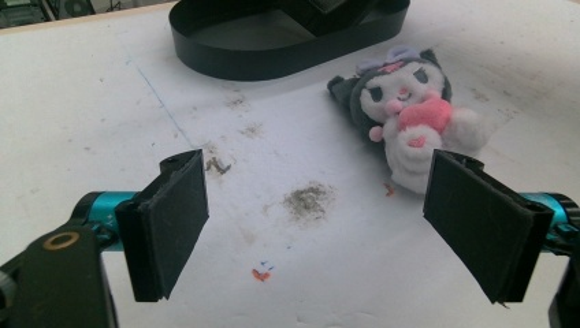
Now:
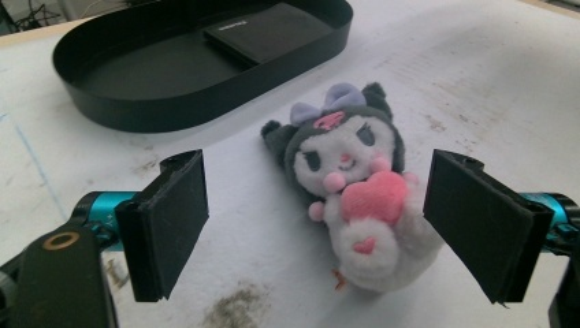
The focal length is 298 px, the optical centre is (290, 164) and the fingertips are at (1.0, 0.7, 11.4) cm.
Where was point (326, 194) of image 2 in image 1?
[385, 118]
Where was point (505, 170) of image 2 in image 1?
[543, 135]
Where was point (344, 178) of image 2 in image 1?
[401, 104]
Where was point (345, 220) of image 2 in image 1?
[401, 129]
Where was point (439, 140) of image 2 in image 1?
[482, 107]
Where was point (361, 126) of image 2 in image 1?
[418, 69]
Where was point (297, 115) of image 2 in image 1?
[363, 65]
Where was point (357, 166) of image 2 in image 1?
[412, 97]
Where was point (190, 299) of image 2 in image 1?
[273, 187]
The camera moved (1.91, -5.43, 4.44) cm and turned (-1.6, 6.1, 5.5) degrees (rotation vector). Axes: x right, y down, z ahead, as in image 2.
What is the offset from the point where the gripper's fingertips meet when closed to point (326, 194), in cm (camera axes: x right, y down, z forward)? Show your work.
Match in image 1: (385, 118)
Lens distortion: small
Without the rotation = (385, 118) rotated by (1.6, -6.1, -5.5) degrees = (346, 104)
Parallax in y = 104 - 194 = -90 px
Pixels from centre = 104 - 164 = -60 px
Depth = (focal length * move down - pixels from centre * move ahead) / parallax = (298 * (-5.43) - (-60) * 4.44) / (-90) = (-1618.14 - (-266.4)) / (-90) = -1351.74 / (-90) = 15.0 cm
Right of the camera = (x - centre x) * depth / focal length = (326 - 290) * 15.0 / 298 = 1.8 cm
Down from the camera = (y - centre y) * depth / focal length = (194 - 164) * 15.0 / 298 = 1.5 cm
Offset = (right, down, depth) - fingertips = (1.8, 1.5, 15.0) - (1.0, 0.7, 11.4) = (0.8, 0.8, 3.6) cm
Would closing now pinch that exact spot? no
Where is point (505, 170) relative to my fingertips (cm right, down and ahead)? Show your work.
Match in image 1: (543, 135)
Lens distortion: small
Without the rotation = (543, 135) rotated by (1.6, -6.1, -5.5) degrees = (490, 108)
Parallax in y = 108 - 170 = -62 px
Pixels from centre = 108 - 164 = -56 px
Depth = (focal length * move down - pixels from centre * move ahead) / parallax = (298 * (-5.43) - (-56) * 4.44) / (-62) = (-1618.14 - (-248.64)) / (-62) = -1369.5 / (-62) = 22.1 cm
Right of the camera ≈ 16.1 cm
Down from the camera ≈ 0.4 cm
Offset = (right, down, depth) - fingertips = (16.1, 0.4, 22.1) - (1.0, 0.7, 11.4) = (15.1, -0.3, 10.7) cm
Would closing now pinch that exact spot? no
